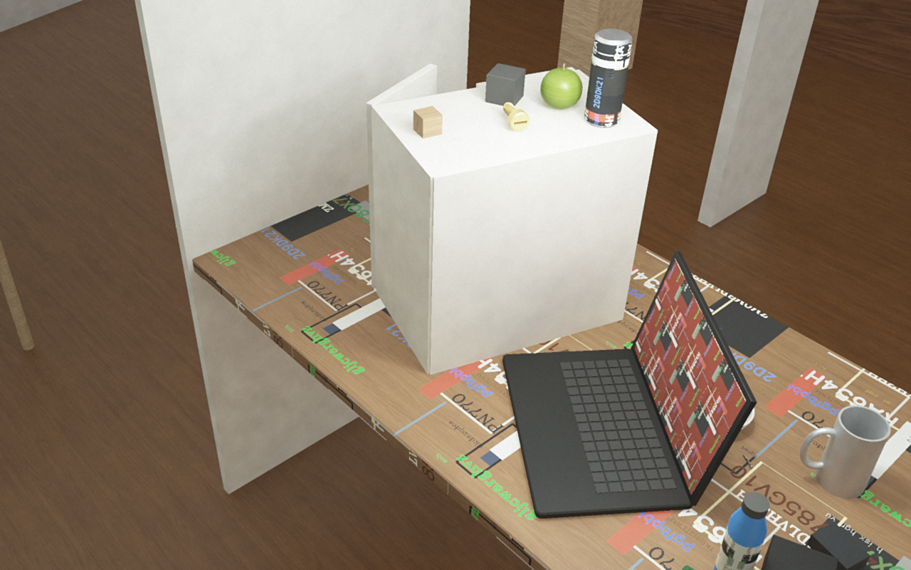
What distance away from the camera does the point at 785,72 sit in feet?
9.225

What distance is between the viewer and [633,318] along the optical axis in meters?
1.572

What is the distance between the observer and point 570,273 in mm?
1448

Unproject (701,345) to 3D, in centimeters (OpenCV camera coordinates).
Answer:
(33.8, 8.3, 126.8)

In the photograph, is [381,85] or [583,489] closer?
[583,489]

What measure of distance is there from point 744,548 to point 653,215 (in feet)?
6.598

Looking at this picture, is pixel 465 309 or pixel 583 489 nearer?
pixel 583 489

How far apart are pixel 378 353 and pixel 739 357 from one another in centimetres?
58.6

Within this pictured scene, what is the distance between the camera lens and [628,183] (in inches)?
54.70

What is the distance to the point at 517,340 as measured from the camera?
1.485 m

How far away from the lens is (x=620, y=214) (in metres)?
1.419

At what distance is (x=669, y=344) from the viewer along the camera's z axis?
1362 mm

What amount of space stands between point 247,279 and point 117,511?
728 mm

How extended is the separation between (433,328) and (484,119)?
32.0 centimetres

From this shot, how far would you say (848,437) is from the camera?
121.8 centimetres

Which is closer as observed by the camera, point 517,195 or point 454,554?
point 517,195

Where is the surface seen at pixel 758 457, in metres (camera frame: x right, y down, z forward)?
(0.436, 0.249, 1.329)
